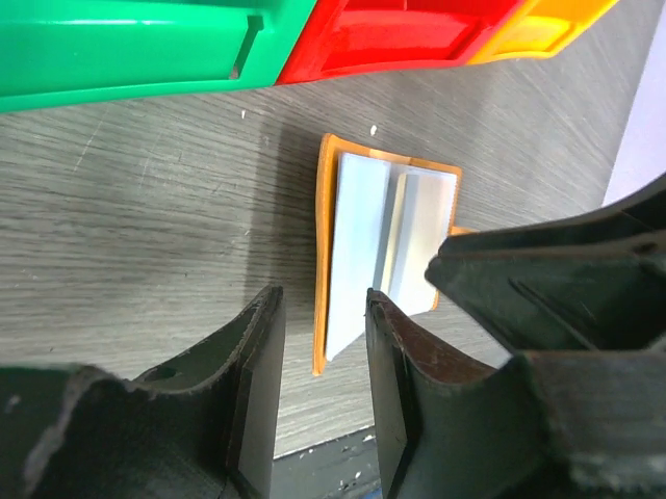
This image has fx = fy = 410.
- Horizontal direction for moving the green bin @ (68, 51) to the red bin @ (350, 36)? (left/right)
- Right.
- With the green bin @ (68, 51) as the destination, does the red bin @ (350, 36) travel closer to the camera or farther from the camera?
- Closer.
